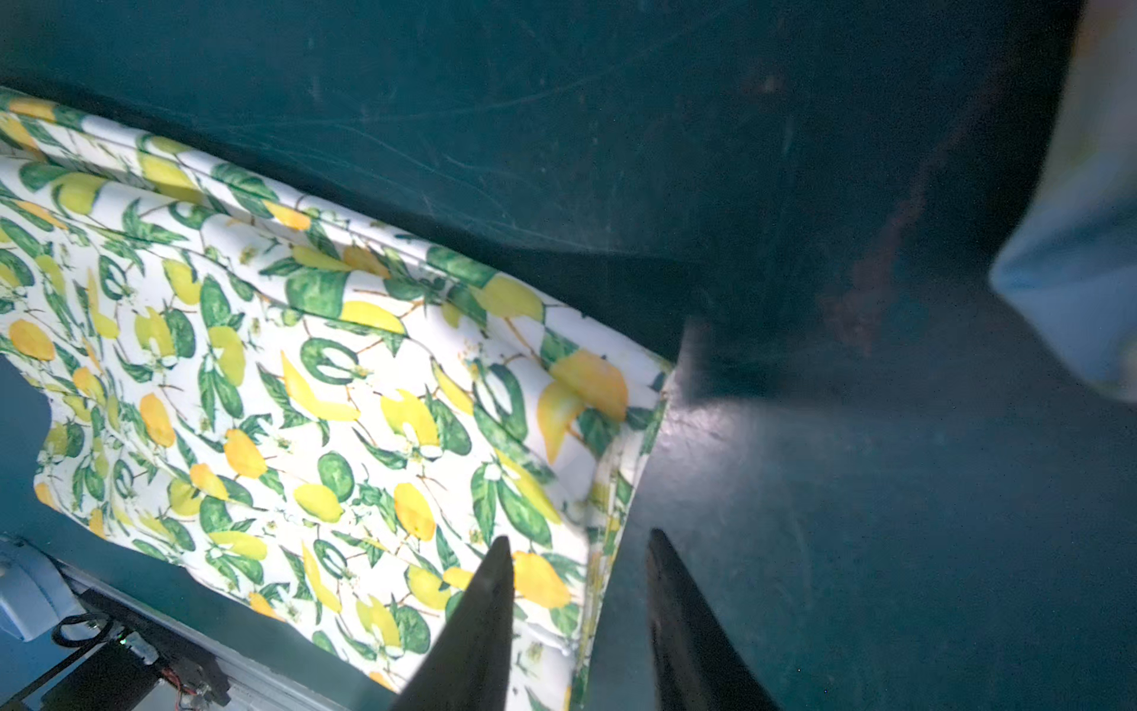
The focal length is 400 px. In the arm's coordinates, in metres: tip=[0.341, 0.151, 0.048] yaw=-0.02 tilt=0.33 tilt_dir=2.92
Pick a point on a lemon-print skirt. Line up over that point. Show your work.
Lemon-print skirt: pixel (308, 369)
Going straight down, the gripper lands at: (598, 537)
Offset right in the image ≈ -0.105 m
Offset up in the image ≈ 0.023 m
Image right, in the arm's axes = (cos(yaw), sin(yaw)) = (cos(-0.02), sin(-0.02)) = (1.000, -0.020)
Image up, in the arm's axes = (-sin(yaw), cos(yaw)) = (0.020, 1.000)
Move = offset right × image right + offset up × image up = -0.105 × (1.000, -0.020) + 0.023 × (0.020, 1.000) = (-0.105, 0.025) m
Goal = tip + move = (0.341, 0.151) + (-0.105, 0.025) = (0.236, 0.176) m
Distance to move = √((-0.105)² + 0.025²) = 0.108 m
Lined up before moving (within 0.02 m)? 0.108 ≥ 0.02, so no
